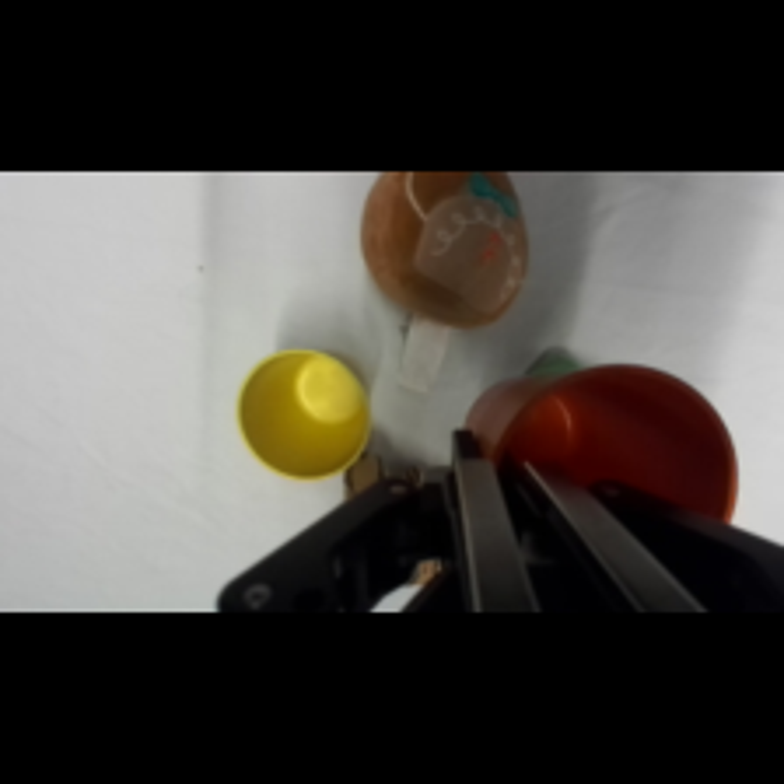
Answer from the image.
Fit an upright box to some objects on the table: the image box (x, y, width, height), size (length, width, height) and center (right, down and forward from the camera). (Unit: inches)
- yellow cup: [238, 350, 133, 130], [3.2, 2.4, 2.8], [-2.2, 0.5, 11.3] in

